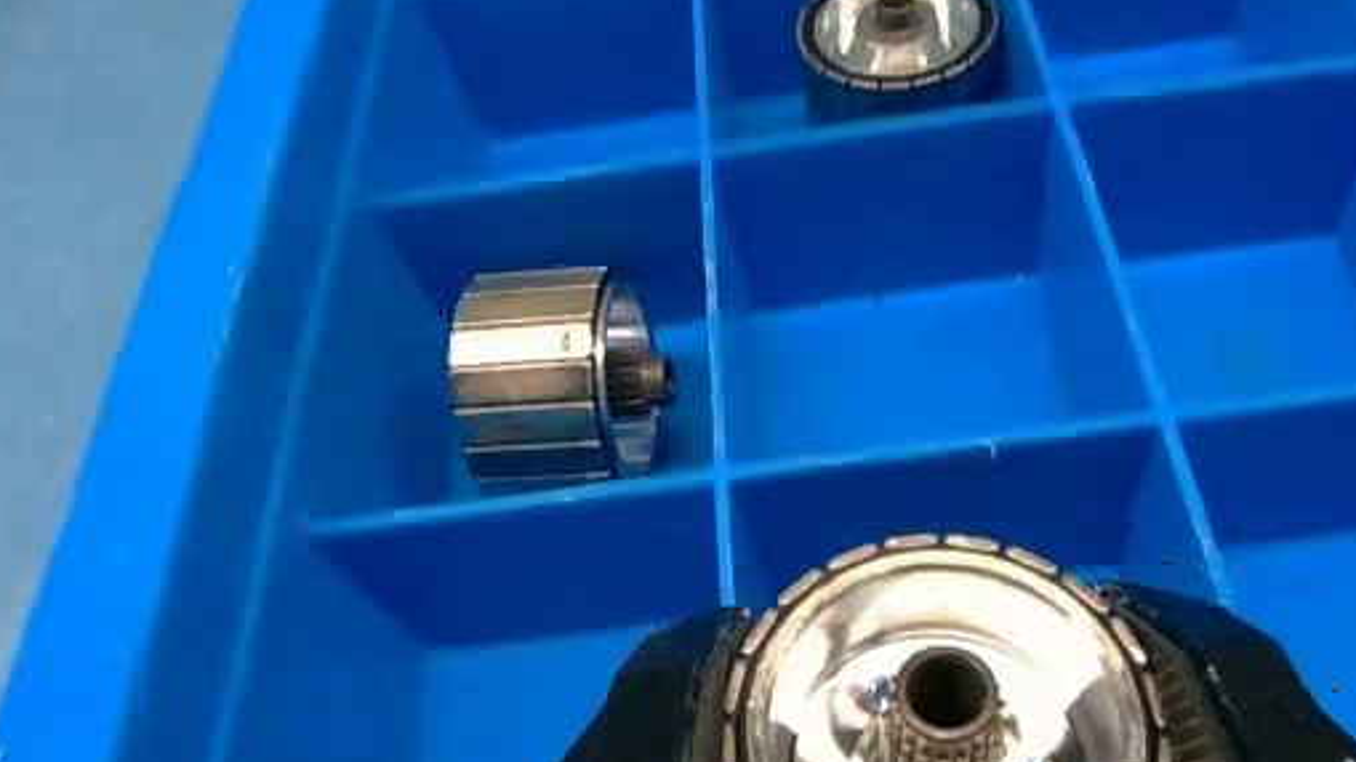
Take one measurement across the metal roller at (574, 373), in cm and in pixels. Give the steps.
True span ~ 2.9 cm
Endpoints: (450, 387), (670, 363)
Span in pixels = sqrt((670 - 450)**2 + (387 - 363)**2) = 221 px
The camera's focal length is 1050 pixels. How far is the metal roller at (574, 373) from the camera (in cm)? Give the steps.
Depth = focal length * true span / span in pixels = 1050 * 2.9 / 221 = 13.8 cm
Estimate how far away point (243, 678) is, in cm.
10.5
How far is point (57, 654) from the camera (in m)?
0.095
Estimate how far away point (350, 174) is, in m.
0.143
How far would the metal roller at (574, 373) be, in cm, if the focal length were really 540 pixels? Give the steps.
Depth = focal length * true span / span in pixels = 540 * 2.9 / 221 = 7.1 cm
